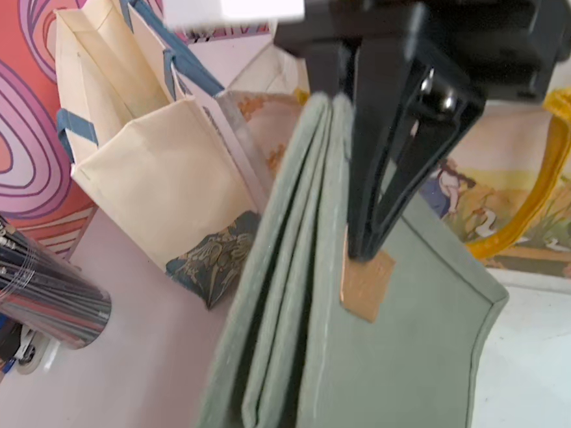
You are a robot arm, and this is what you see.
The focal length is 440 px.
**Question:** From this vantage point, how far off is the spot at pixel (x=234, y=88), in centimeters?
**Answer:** 34.0 cm, roughly.

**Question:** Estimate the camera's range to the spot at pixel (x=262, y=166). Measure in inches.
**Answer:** Maybe 15.9 in.

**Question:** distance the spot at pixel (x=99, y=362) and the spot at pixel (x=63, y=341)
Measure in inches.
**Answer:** roughly 2.1 in

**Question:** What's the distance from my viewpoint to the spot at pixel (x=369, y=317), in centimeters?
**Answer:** Its depth is about 20.6 cm.

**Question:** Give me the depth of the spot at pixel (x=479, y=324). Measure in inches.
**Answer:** It's about 12.3 in away.

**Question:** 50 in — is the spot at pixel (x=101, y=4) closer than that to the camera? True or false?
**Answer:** true

